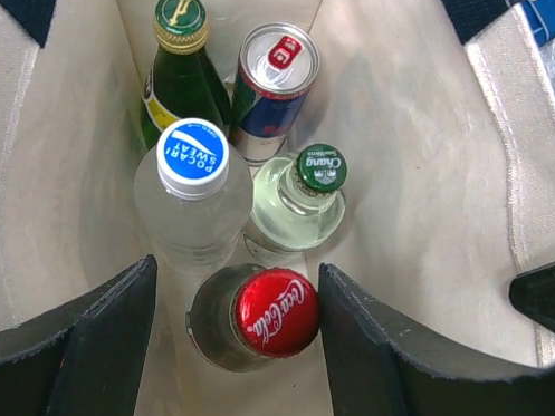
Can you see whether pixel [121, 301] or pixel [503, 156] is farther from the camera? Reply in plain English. Pixel [503, 156], it's more distant.
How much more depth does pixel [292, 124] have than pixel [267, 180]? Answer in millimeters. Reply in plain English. Around 72 mm, I think.
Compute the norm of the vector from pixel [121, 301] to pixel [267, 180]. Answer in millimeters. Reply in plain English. Close to 169 mm.
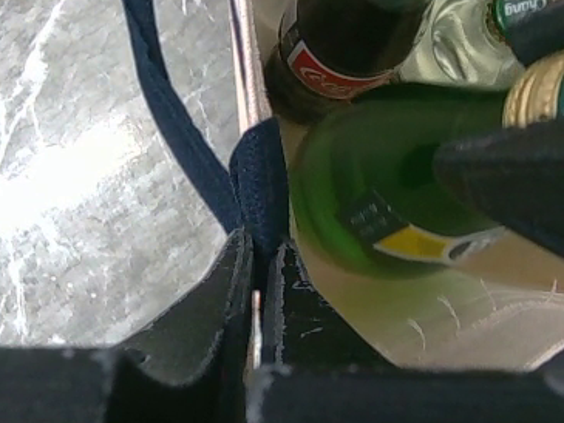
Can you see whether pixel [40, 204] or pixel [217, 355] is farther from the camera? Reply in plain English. Pixel [40, 204], it's more distant.
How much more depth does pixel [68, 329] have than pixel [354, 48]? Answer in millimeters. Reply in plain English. Around 151 mm, I think.
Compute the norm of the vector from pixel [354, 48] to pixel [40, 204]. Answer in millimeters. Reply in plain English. Close to 239 mm.
